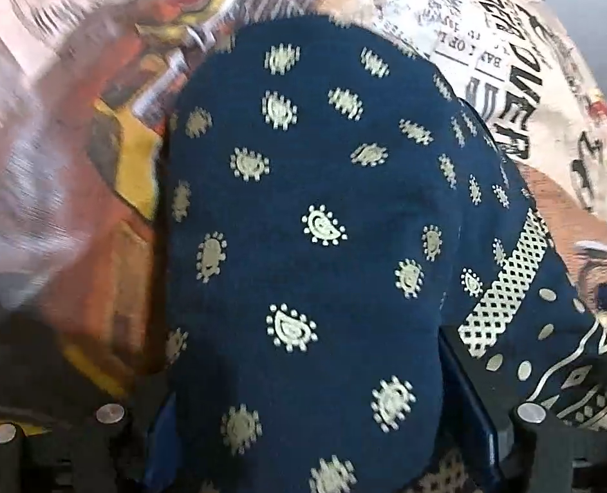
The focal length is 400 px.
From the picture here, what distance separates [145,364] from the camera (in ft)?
0.395

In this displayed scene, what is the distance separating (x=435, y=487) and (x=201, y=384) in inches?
2.66

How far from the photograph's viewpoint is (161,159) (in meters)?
0.140

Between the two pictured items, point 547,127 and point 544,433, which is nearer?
point 544,433

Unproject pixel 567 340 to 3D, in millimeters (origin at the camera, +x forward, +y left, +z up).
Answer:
(151, -122, -45)

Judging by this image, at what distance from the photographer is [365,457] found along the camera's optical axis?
8.6 centimetres

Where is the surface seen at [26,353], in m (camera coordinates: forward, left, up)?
(0.095, 0.084, -0.033)

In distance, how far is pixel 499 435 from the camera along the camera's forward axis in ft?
0.224

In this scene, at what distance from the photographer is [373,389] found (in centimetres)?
9.1

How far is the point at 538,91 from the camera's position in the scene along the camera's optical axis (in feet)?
1.004

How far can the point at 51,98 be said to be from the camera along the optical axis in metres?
0.108

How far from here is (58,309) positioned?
0.347 ft

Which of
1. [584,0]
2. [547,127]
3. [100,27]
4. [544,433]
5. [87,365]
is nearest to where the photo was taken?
[544,433]

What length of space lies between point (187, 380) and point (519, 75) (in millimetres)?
358

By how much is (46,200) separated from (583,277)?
0.371 m

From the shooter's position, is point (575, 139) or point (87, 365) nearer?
point (87, 365)

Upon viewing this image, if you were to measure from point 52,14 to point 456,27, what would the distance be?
0.971 ft

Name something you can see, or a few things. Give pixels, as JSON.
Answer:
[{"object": "navy blue garment", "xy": [315, 231]}]
